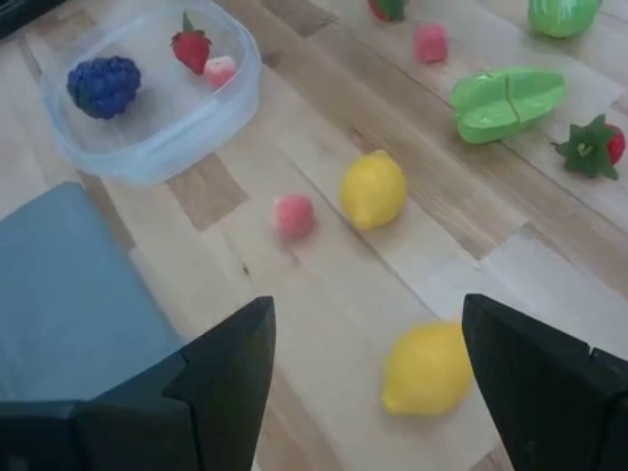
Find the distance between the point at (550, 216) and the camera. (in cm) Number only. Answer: 26.7
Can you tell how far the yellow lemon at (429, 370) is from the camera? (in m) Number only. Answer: 0.208
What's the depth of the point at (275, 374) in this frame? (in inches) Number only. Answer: 10.2
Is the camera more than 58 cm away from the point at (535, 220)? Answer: No
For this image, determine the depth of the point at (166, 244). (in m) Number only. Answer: 0.321
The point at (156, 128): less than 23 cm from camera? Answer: No
